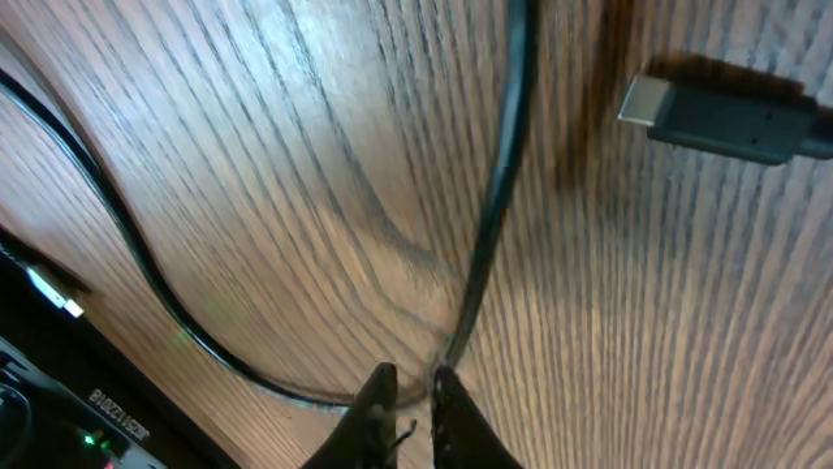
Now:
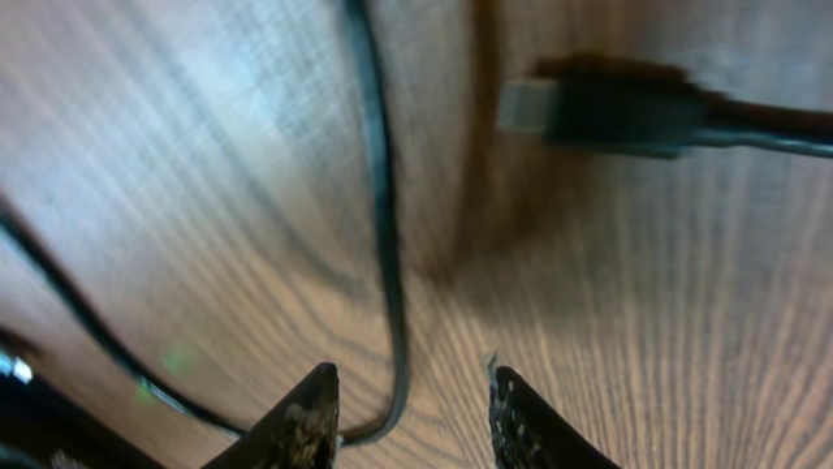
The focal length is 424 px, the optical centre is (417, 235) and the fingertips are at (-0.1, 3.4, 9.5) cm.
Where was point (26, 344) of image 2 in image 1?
[78, 282]
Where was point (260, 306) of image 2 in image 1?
[324, 269]
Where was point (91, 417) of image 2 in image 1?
[125, 358]
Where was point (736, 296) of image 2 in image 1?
[794, 299]
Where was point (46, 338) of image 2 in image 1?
[99, 278]
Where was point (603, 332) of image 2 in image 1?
[656, 321]
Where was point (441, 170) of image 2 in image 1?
[541, 153]
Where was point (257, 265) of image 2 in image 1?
[331, 229]
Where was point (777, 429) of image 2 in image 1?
[804, 429]
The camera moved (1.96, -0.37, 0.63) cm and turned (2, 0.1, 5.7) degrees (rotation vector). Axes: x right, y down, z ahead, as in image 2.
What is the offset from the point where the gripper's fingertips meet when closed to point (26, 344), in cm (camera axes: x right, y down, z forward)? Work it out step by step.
In image 1: (78, 282)
Lens distortion: small
With the camera's turn undone = (78, 282) rotated by (-2, -0.1, -5.7) degrees = (82, 331)
Shift in x = 82 - 26 = 56 px
Pixels from centre = 82 - 417 = -335 px
Depth = (focal length · move right - pixels from centre · move ahead) / shift = (424 · 1.96 - (-335) · 0.63) / 56 = (831.04 - (-211.05)) / 56 = 1042.09 / 56 = 18.6 cm
Right of the camera ≈ -17.4 cm
Down from the camera ≈ 4.8 cm
From the fingertips = (right, down, depth) - fingertips = (-17.4, 4.8, 18.6) - (-0.1, 3.4, 9.5) = (-17.3, 1.4, 9.1) cm
Between the fingers? no
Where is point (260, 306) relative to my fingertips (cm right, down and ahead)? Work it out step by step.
In image 1: (324, 269)
Lens distortion: small
With the camera's turn undone = (324, 269) rotated by (-2, -0.1, -5.7) degrees = (327, 293)
Shift in x = 327 - 260 = 67 px
Pixels from centre = 327 - 417 = -90 px
Depth = (focal length · move right - pixels from centre · move ahead) / shift = (424 · 1.96 - (-90) · 0.63) / 67 = (831.04 - (-56.7)) / 67 = 887.74 / 67 = 13.2 cm
Right of the camera = (x - centre x) · depth / focal length = (260 - 417) · 13.2 / 424 = -4.9 cm
Down from the camera = (y - centre y) · depth / focal length = (306 - 235) · 13.2 / 424 = 2.2 cm
From the fingertips = (right, down, depth) - fingertips = (-4.9, 2.2, 13.2) - (-0.1, 3.4, 9.5) = (-4.8, -1.2, 3.7) cm
Between the fingers? no
